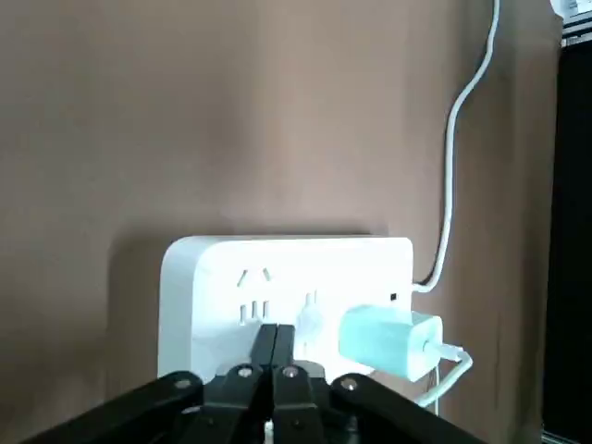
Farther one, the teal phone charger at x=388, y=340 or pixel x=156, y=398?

teal phone charger at x=388, y=340

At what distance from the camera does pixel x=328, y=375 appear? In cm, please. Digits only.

19.4

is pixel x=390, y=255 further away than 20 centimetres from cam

yep

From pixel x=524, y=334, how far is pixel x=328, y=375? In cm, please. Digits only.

74.8

